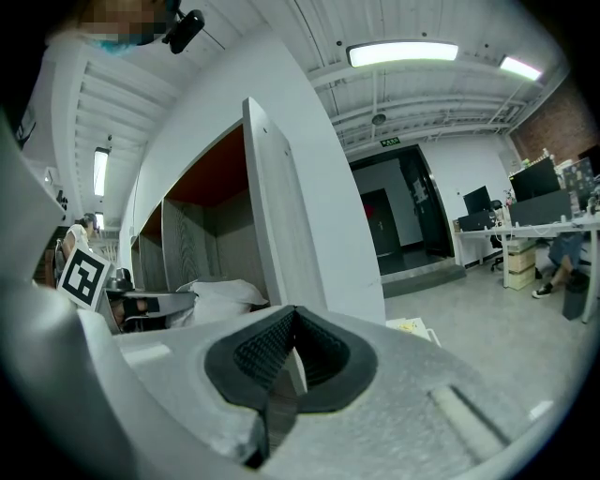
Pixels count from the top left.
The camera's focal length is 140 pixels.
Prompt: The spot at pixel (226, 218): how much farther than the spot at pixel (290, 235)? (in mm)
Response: 163

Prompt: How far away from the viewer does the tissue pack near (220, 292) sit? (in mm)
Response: 187

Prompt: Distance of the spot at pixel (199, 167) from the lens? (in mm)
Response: 182

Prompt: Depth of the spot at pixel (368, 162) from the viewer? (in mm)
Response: 2678

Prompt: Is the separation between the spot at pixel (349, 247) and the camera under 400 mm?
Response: yes

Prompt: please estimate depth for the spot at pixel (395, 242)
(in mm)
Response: 2888

